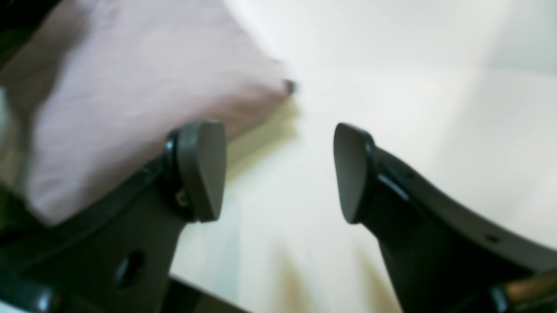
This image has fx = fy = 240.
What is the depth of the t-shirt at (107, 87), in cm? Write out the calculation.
Real size ≈ 20.3 cm
Endpoints: (27, 129), (236, 22)
Size in the image = √((236 − 27)² + (129 − 22)²) = 235 px
Depth = focal length × real size ÷ size in the image = 240 × 20.3 ÷ 235 = 20.7 cm
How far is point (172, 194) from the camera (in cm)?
8.1
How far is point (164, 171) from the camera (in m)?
0.08
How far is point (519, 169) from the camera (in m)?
0.21
